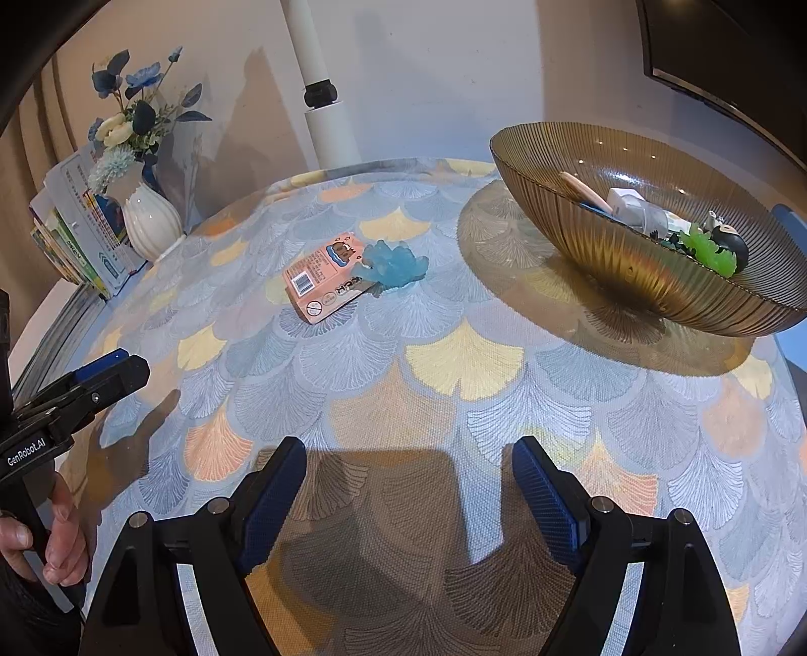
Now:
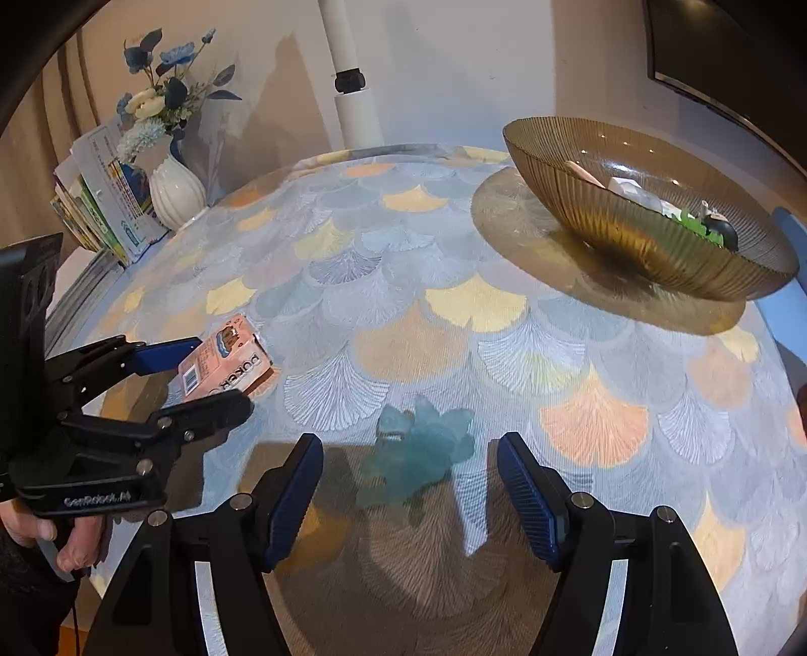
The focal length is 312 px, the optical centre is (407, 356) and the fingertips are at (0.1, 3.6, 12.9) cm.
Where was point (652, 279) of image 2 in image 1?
[662, 313]
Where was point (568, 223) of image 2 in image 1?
[566, 251]
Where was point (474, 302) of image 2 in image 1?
[463, 359]
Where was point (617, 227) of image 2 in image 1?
[621, 260]
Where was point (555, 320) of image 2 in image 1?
[556, 379]
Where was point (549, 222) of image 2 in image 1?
[545, 247]
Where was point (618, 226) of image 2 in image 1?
[621, 259]
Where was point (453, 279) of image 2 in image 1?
[438, 330]
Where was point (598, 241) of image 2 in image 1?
[601, 274]
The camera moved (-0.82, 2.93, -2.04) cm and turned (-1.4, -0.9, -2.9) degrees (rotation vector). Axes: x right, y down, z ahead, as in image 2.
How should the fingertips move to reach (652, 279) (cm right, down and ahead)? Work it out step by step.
In image 1: (662, 313)
Lens distortion: too large to triangulate
Estimated depth ≈ 13.8 cm
Right of the camera ≈ 14.6 cm
Down from the camera ≈ -4.6 cm
Offset = (right, down, depth) - fingertips = (14.6, -4.6, 13.8) - (0.1, 3.6, 12.9) = (14.5, -8.2, 0.9) cm
Between the fingers? no
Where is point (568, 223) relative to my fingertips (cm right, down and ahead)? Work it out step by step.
In image 1: (566, 251)
Lens distortion: too large to triangulate
Estimated depth ≈ 16.1 cm
Right of the camera ≈ 9.9 cm
Down from the camera ≈ -8.2 cm
Offset = (right, down, depth) - fingertips = (9.9, -8.2, 16.1) - (0.1, 3.6, 12.9) = (9.8, -11.8, 3.2) cm
Between the fingers? no
